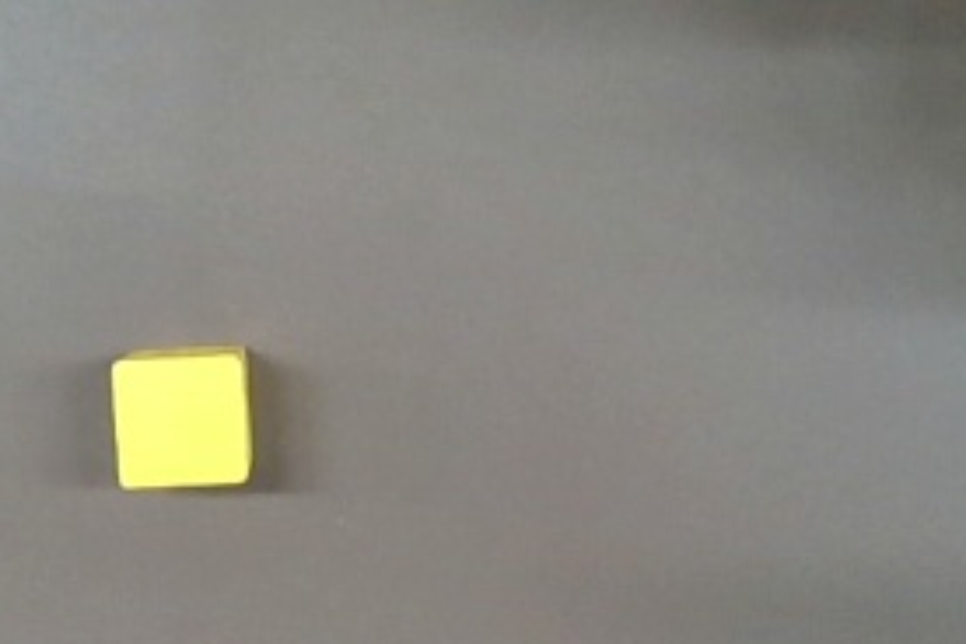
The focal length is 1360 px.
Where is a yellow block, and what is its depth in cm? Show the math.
Pixel: (180, 397)
Opposite edges: (113, 423), (250, 414)
Apparent size = √((250 − 113)² + (423 − 414)²) = 137 px
Actual size ≈ 5.2 cm
Distance = focal length × actual size / apparent size = 1360 × 5.2 / 137 = 51.6 cm
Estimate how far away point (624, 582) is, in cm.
57.0
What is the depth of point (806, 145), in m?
0.534
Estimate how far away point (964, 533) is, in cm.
56.0
